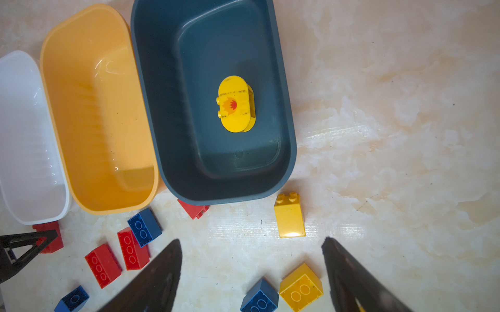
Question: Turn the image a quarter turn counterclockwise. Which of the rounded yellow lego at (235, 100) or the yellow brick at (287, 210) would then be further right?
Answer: the yellow brick

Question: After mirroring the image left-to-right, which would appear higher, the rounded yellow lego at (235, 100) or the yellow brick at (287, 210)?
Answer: the rounded yellow lego

